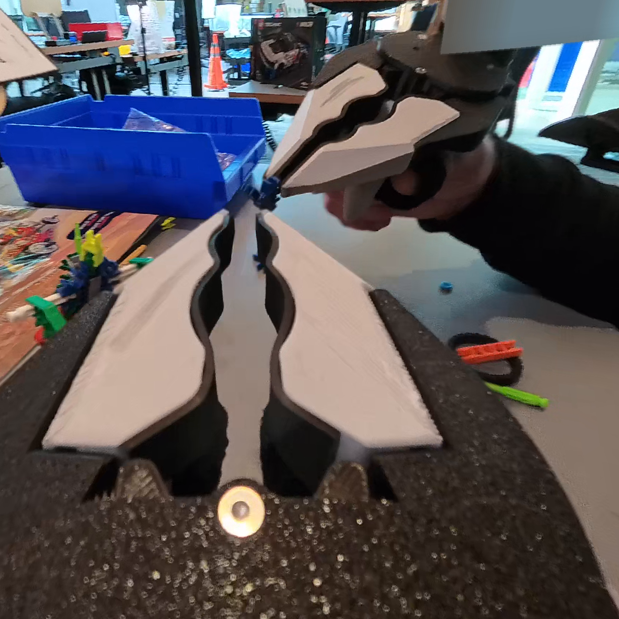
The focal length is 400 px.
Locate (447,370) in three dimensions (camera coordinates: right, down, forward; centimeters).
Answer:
(2.5, 1.1, 8.2)

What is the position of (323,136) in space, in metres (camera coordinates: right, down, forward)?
(0.005, -0.083, 0.182)

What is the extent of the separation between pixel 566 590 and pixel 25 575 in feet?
0.21

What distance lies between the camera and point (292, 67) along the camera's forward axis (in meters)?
1.56

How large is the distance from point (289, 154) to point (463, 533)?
14.8cm

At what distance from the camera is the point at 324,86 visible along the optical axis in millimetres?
193

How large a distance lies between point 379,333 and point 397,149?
12.1 cm

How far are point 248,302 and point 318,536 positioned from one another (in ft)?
0.92

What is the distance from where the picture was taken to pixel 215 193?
414 millimetres

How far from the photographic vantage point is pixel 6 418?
0.205 feet

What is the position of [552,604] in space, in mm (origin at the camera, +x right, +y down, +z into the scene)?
(27, 34, 57)

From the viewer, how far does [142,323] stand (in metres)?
0.08

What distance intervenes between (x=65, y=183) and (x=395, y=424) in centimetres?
50.1

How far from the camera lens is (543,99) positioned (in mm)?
4418

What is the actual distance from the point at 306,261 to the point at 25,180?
0.50 metres

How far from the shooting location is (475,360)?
0.29 metres

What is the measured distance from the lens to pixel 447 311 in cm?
34.1

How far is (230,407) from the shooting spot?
246 mm
